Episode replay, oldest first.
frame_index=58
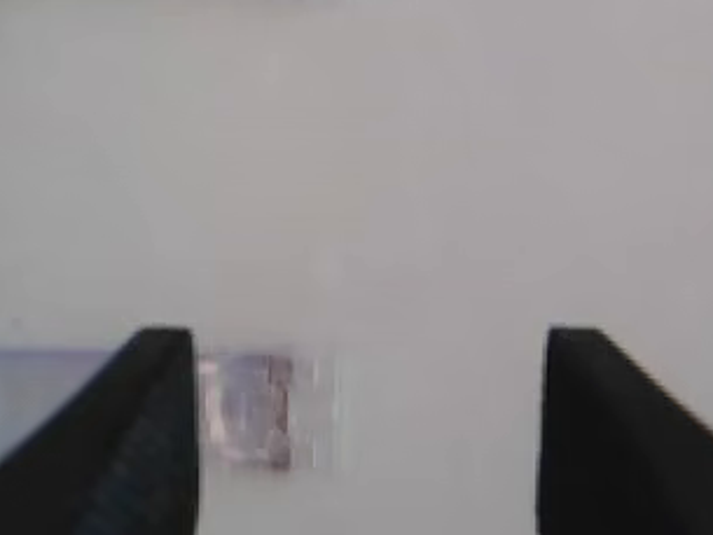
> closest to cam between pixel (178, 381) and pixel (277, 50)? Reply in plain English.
Of the two, pixel (178, 381) and pixel (277, 50), the one nearest the camera is pixel (178, 381).
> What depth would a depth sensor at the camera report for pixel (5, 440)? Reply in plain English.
In this image, the depth of pixel (5, 440) is roughly 36.2 centimeters.
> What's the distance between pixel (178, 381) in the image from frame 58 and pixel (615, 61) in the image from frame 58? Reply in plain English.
The straight-line distance between pixel (178, 381) in the image from frame 58 and pixel (615, 61) in the image from frame 58 is 28.0 centimeters.
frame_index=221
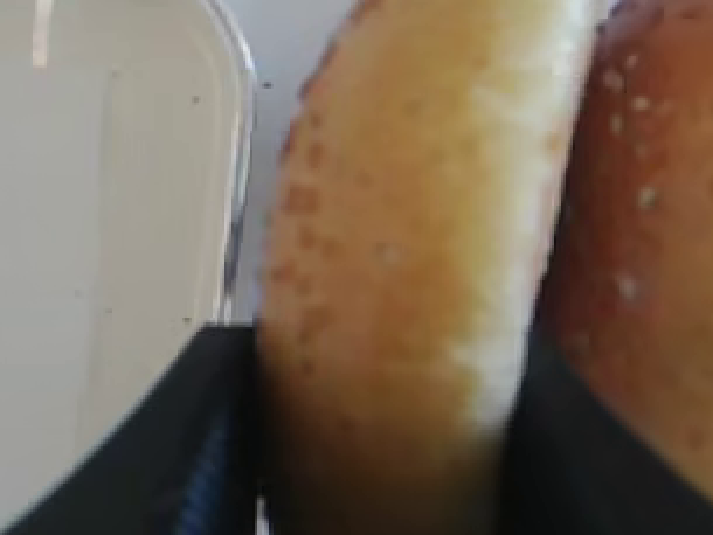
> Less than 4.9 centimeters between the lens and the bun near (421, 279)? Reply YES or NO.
NO
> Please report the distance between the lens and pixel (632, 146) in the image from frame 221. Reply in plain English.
The z-distance from the camera to pixel (632, 146) in the image from frame 221 is 13.9 centimeters.
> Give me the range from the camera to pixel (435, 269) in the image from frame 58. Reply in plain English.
The distance from the camera to pixel (435, 269) in the image from frame 58 is 36.2 centimeters.
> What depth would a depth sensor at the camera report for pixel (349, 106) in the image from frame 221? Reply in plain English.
The depth of pixel (349, 106) in the image from frame 221 is 10.4 centimeters.
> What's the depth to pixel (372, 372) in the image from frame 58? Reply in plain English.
Pixel (372, 372) in the image from frame 58 appears at a camera distance of 36.3 centimeters.
